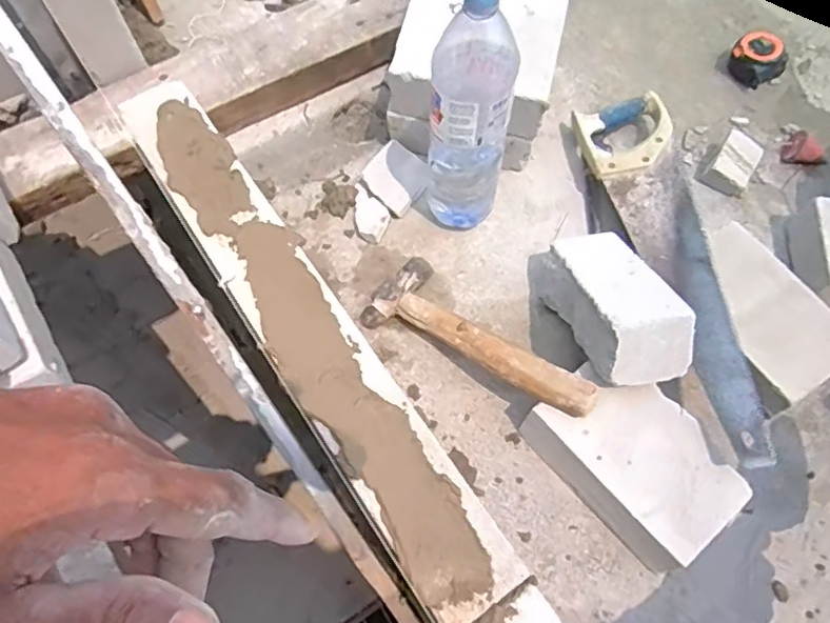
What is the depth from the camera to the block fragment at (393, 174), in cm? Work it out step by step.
Edge pixels: (373, 156), (418, 199)
Actual size across the view: about 8.4 cm
Apparent size = sqrt((418 - 373)^2 + (199 - 156)^2) = 62 px
Focal length: about 620 px
Depth = focal length * actual size / apparent size = 620 * 8.4 / 62 = 84.0 cm
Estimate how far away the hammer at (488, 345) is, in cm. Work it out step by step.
Edge pixels: (372, 294), (597, 392)
Actual size across the view: about 27.3 cm
Apparent size = sqrt((597 - 372)^2 + (392 - 294)^2) = 245 px
Depth = focal length * actual size / apparent size = 620 * 27.3 / 245 = 69.1 cm
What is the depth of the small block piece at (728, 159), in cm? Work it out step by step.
Edge pixels: (753, 139), (714, 189)
Actual size across the view: about 8.6 cm
Apparent size = sqrt((753 - 714)^2 + (189 - 139)^2) = 63 px
Depth = focal length * actual size / apparent size = 620 * 8.6 / 63 = 84.6 cm
